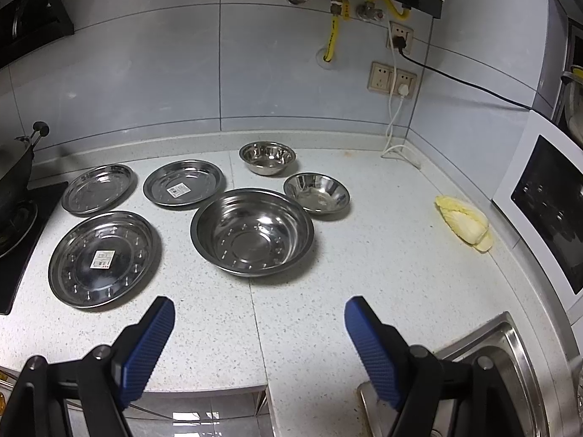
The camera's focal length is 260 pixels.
[request] If you read the photo like a line of Hebrew text, does the large plate @ [105, 260] come after or before the middle?
[reply] after
[request] Sweeping sideways from the photo's centre, which direction gets you to the edge without ever passing the large plate @ [105, 260], right or left?
[reply] right
